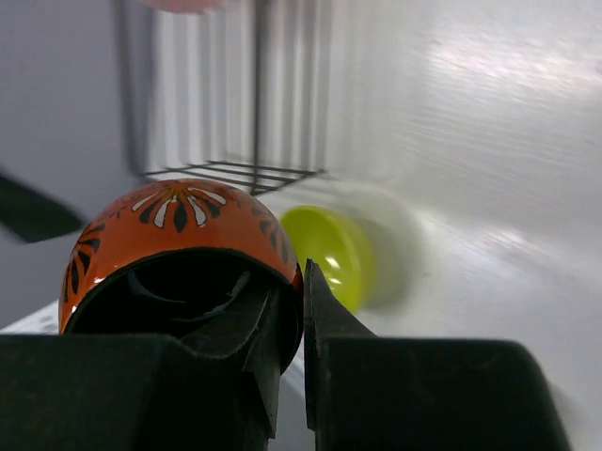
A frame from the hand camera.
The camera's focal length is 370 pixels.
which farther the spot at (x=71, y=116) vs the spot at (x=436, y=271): the spot at (x=71, y=116)
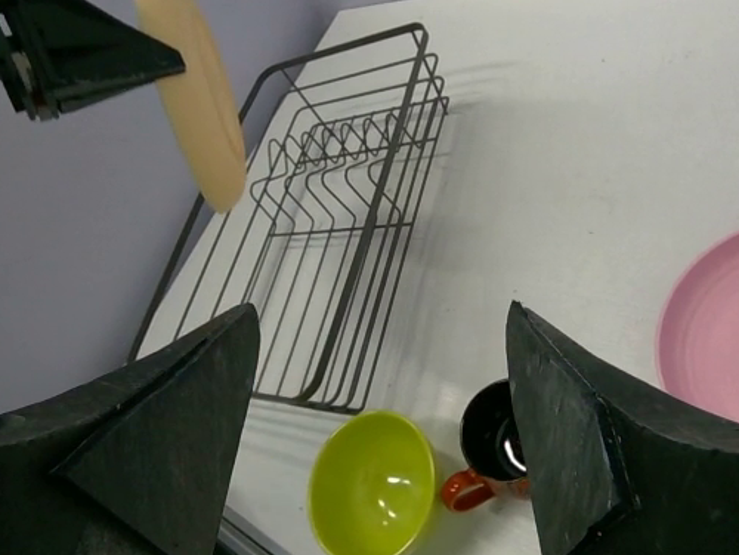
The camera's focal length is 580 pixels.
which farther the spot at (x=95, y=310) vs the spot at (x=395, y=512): the spot at (x=95, y=310)
